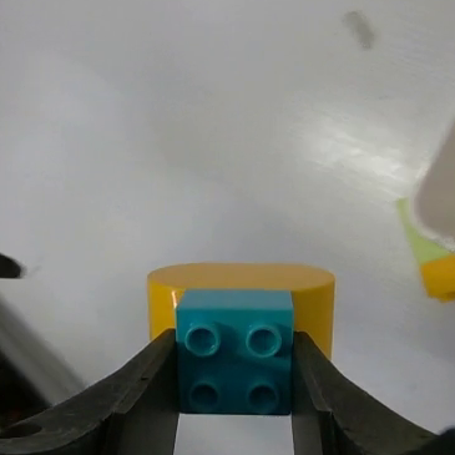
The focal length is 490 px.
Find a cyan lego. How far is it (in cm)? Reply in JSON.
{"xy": [233, 369], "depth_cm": 13.2}
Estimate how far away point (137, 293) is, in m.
0.450
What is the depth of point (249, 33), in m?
0.360
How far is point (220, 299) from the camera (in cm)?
13.5
